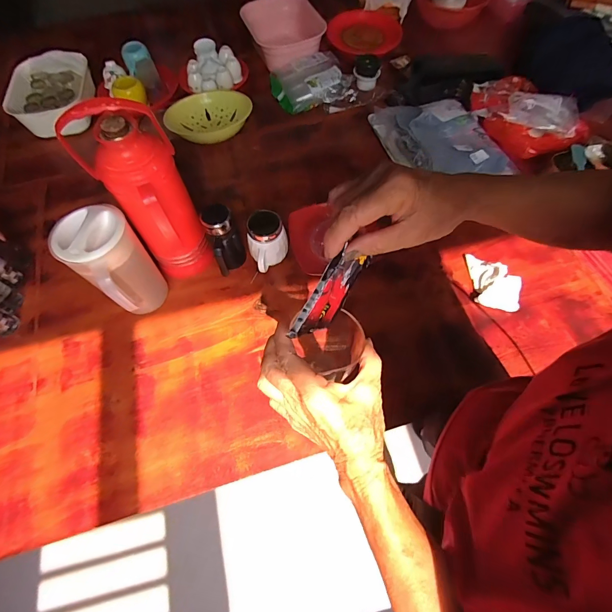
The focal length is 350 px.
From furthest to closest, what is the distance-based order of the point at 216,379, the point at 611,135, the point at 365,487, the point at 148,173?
1. the point at 611,135
2. the point at 216,379
3. the point at 148,173
4. the point at 365,487

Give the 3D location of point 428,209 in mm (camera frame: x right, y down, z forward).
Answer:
(91, -72, 263)

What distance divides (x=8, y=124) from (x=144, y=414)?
1050 mm

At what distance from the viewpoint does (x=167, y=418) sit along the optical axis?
686mm

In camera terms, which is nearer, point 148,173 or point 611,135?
point 148,173

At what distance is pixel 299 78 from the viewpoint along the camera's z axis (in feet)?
3.515

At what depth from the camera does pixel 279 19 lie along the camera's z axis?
1.192 meters

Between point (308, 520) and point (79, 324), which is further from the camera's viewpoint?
point (308, 520)

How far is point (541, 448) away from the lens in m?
0.261

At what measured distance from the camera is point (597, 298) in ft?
2.535

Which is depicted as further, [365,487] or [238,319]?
[238,319]

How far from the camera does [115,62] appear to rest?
1.100 metres

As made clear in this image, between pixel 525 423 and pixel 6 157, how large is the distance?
1.427 meters

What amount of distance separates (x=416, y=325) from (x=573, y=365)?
482mm

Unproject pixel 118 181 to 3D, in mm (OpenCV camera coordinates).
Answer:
(-305, -203, 576)

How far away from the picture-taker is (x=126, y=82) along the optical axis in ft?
3.425

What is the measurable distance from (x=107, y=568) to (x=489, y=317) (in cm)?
124.8

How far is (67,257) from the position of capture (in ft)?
1.912

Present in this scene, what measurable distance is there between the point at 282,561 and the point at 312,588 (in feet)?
0.365

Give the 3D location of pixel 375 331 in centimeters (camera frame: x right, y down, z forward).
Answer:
(14.5, 5.2, 73.8)

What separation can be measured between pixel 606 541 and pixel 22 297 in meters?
1.047

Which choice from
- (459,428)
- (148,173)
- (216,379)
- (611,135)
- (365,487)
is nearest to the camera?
(365,487)

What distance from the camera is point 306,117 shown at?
1.045m
